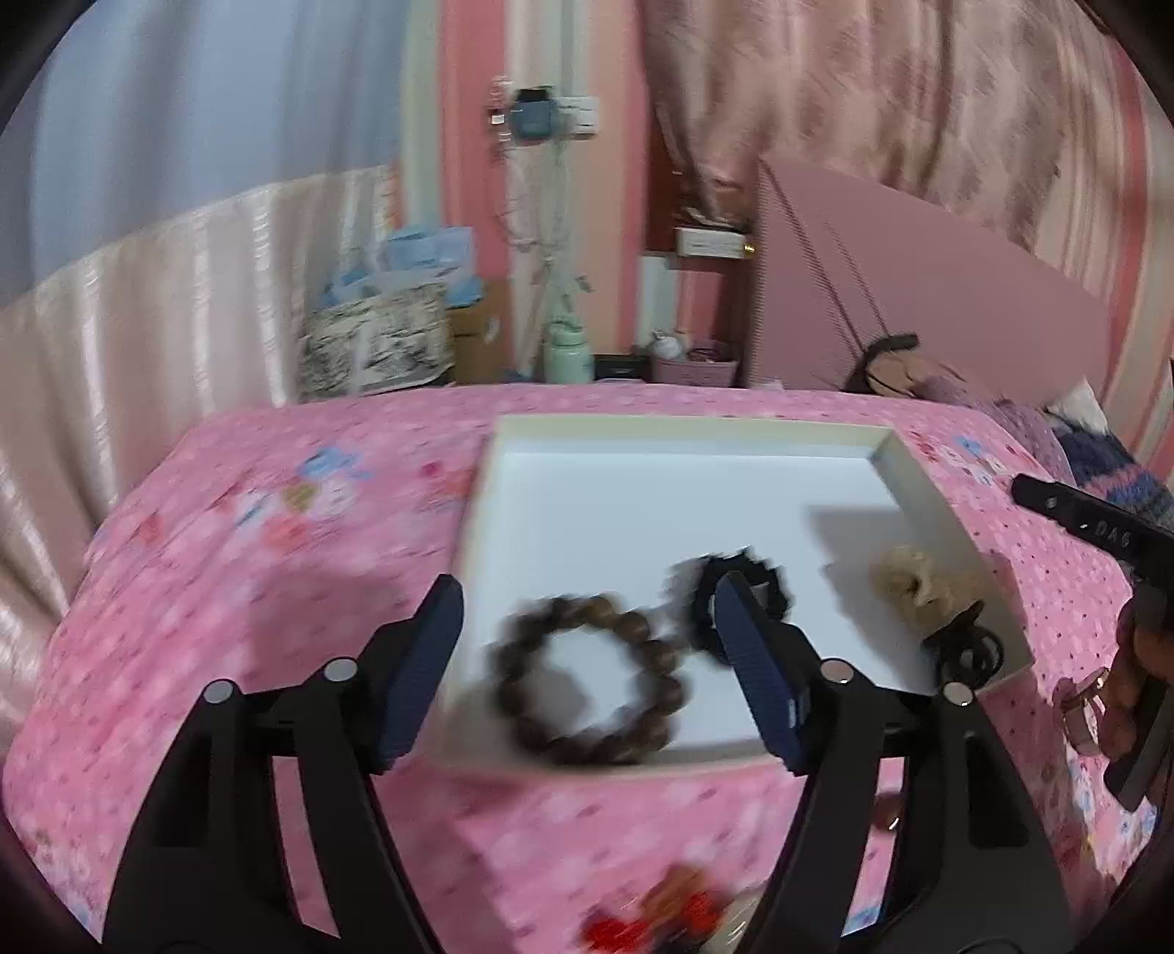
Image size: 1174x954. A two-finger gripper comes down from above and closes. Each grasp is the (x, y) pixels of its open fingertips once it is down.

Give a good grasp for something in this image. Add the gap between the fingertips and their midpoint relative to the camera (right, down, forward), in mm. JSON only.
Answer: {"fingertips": [[486, 801], [489, 748]], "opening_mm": 26, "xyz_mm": [-42, 130, 157]}

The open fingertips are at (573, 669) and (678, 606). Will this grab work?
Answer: No

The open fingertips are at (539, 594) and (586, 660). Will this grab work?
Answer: Yes

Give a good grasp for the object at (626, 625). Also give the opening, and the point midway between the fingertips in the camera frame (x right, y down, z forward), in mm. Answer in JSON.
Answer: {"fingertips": [[599, 667], [719, 721]], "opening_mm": 63, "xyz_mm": [33, 105, 189]}

